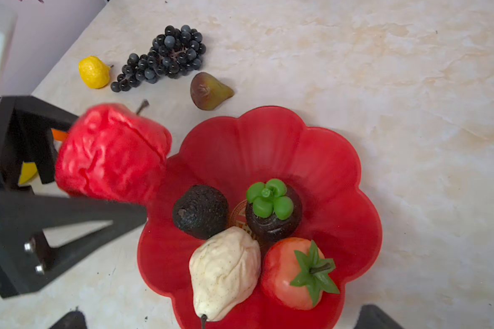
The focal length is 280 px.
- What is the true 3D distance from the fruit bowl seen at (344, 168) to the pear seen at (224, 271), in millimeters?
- 162 millimeters.
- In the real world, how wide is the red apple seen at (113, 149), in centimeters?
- 6.3 centimeters.
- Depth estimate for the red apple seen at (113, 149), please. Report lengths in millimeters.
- 170 millimeters.
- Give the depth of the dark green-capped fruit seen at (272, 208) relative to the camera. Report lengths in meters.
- 0.288 meters.
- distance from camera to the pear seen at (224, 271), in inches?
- 10.2 inches.
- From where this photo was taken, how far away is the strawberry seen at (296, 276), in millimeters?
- 243 millimeters.
